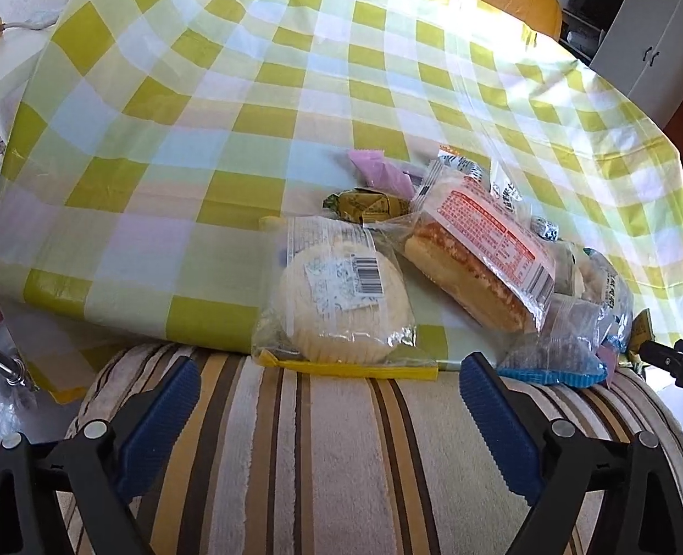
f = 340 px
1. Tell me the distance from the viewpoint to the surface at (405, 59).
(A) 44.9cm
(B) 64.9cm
A
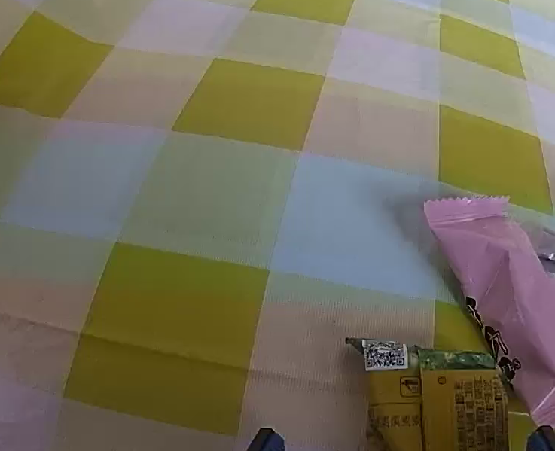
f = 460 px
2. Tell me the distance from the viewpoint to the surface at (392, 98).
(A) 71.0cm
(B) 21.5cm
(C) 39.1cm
B
